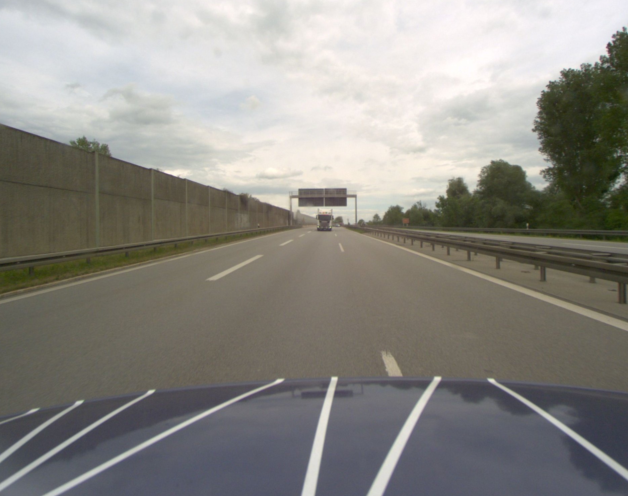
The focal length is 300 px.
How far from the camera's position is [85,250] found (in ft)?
42.4

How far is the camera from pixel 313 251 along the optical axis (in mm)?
16664

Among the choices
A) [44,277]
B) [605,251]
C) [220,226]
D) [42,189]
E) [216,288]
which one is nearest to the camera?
[216,288]

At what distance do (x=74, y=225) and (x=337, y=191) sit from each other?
6503cm

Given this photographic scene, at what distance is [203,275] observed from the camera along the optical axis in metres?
10.1

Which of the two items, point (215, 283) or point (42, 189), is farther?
point (42, 189)

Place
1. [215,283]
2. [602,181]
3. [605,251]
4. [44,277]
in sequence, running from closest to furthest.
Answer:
1. [215,283]
2. [44,277]
3. [605,251]
4. [602,181]

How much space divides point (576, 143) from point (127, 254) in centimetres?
7370

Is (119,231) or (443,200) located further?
(443,200)

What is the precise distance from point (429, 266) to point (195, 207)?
17.8m

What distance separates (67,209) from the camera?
12.0 m

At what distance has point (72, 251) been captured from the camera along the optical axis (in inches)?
485

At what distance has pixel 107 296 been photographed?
780cm

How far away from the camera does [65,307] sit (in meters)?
6.86

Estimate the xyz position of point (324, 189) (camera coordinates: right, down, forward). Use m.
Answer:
(2.65, -13.92, 70.96)

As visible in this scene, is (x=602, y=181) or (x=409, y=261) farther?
(x=602, y=181)

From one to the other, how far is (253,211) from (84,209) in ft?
85.2

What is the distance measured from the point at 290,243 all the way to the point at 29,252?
1443cm

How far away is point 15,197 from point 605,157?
73.6 meters

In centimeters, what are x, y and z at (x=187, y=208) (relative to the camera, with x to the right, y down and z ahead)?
(-848, -273, 2121)

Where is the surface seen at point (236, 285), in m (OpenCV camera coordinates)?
(-2.03, 0.98, 8.39)

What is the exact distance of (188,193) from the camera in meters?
21.4

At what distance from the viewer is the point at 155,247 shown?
14.6 meters
